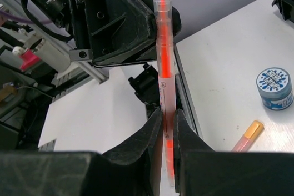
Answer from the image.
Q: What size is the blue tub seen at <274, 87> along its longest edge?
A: 9.2 centimetres
